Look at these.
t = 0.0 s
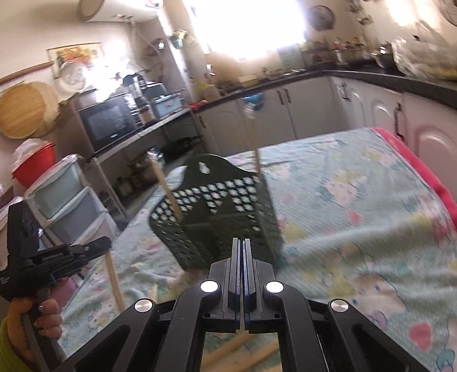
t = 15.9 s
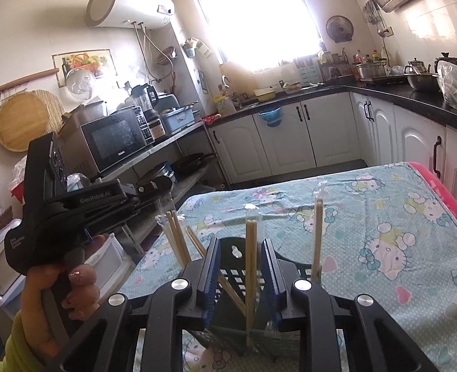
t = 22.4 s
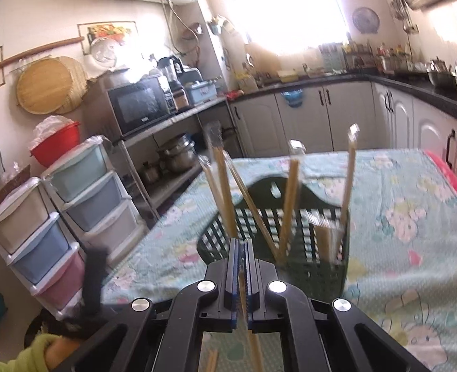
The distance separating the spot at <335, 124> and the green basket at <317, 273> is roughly 165.1 centimetres.
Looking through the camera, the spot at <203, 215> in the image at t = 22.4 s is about 52.2 centimetres away.
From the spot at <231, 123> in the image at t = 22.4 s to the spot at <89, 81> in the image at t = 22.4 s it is 128.8 centimetres.
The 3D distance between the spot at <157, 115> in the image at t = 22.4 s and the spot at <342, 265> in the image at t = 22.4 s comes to 119.7 centimetres.
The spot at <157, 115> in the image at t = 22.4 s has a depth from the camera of 112.5 centimetres.
